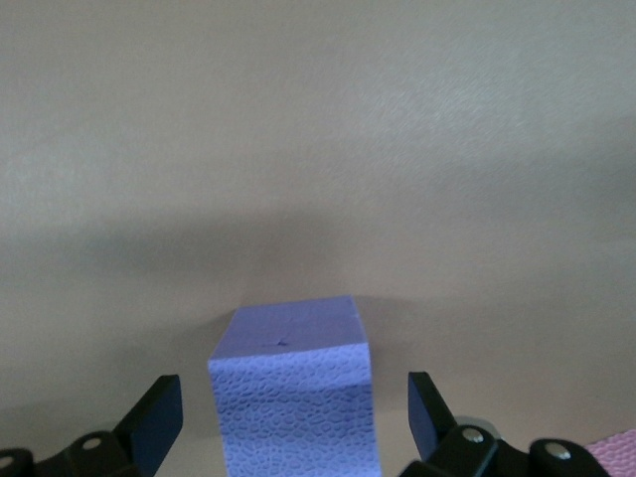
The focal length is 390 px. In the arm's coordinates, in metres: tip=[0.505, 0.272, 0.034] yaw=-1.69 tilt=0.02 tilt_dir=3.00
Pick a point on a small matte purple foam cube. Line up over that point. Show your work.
Small matte purple foam cube: at (290, 367)
Spot straight below the gripper: (295, 380)
Gap right in the picture ≈ -0.001 m
Gap up in the picture ≈ 0.016 m
Picture right, in the arm's axes = (cos(yaw), sin(yaw)) = (cos(-1.69), sin(-1.69)) = (-0.119, -0.993)
Picture up, in the arm's axes = (-sin(yaw), cos(yaw)) = (0.993, -0.119)
Move = gap right · picture right + gap up · picture up = -0.001 · (-0.119, -0.993) + 0.016 · (0.993, -0.119) = (0.016, -0.001) m
New position = tip + move = (0.505, 0.272) + (0.016, -0.001) = (0.521, 0.271) m
Distance to move = √(0.016² + (-0.001)²) = 0.016 m
Lined up already (within 0.02 m)? 0.016 < 0.02, so yes
